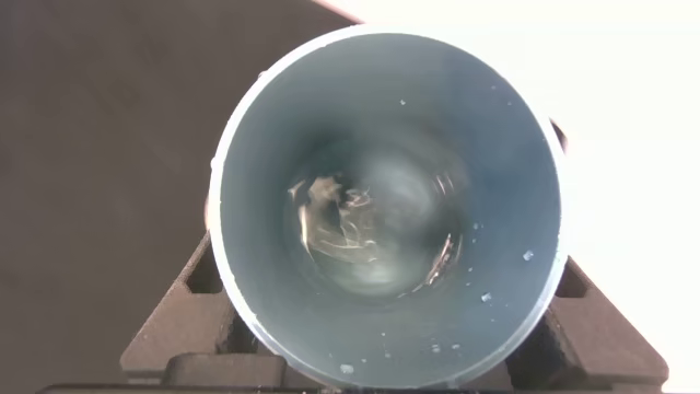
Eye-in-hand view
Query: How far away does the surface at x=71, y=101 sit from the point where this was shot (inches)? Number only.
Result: 12.4
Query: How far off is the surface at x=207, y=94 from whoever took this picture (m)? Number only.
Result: 0.354
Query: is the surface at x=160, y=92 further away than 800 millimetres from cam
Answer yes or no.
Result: no
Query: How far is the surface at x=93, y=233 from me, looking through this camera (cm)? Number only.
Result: 30.3
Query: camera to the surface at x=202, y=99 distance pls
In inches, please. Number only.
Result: 13.9
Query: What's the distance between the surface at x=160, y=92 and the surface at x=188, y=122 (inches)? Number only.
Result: 1.5
